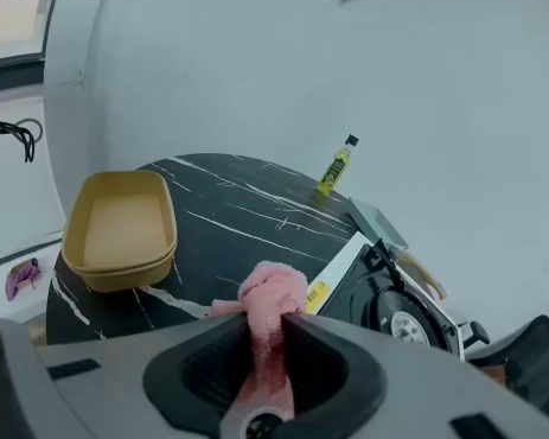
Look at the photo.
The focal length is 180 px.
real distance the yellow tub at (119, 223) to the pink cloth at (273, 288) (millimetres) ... 234
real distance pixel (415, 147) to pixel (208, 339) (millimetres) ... 936
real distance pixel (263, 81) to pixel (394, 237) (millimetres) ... 812
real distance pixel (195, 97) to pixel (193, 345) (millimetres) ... 743
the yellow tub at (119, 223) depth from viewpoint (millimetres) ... 196
